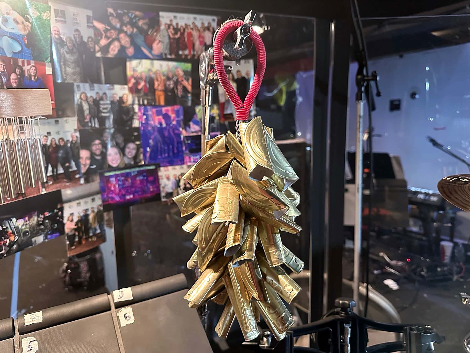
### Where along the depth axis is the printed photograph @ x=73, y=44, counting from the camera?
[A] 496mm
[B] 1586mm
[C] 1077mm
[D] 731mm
[D] 731mm

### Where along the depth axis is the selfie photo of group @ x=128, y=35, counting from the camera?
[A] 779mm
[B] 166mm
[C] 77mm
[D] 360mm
[A] 779mm

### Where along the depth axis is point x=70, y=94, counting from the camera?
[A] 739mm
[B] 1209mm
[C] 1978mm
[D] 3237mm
[A] 739mm

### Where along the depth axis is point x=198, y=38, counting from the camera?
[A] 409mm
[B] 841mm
[B] 841mm

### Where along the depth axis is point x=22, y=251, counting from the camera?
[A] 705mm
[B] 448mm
[A] 705mm

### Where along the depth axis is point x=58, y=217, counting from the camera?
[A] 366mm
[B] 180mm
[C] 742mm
[C] 742mm

